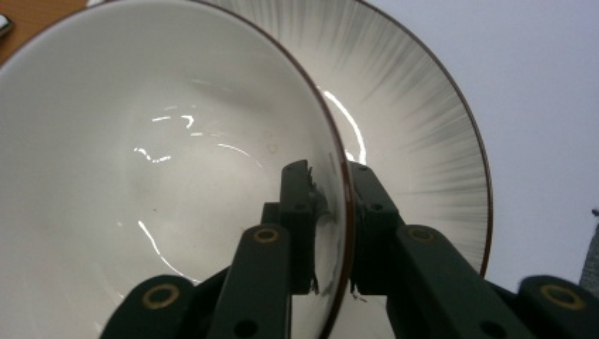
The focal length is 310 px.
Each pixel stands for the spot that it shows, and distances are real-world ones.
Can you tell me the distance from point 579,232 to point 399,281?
0.398 feet

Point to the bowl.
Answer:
(163,163)

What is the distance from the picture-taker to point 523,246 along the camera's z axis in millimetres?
134

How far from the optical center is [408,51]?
122mm

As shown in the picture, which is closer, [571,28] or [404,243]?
[404,243]

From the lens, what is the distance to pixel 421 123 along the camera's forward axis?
0.416ft

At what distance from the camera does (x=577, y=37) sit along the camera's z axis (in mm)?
145

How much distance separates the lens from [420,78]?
4.84 inches

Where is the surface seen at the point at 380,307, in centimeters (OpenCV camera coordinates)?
(3.2, 5.5, 12.1)

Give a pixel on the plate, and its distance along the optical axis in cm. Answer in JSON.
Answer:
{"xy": [416, 127], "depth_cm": 12.9}

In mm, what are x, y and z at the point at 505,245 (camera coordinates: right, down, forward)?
(91, 34, 135)

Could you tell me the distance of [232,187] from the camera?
5.73 inches

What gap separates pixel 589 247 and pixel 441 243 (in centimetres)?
11.6

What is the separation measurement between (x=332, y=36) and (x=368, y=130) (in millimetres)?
45

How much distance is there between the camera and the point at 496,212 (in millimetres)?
137

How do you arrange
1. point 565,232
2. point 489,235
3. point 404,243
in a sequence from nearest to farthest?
point 404,243 → point 489,235 → point 565,232

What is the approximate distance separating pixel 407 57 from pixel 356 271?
90 millimetres

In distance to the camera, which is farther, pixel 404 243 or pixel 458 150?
pixel 458 150

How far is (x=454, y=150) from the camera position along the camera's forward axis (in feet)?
0.389
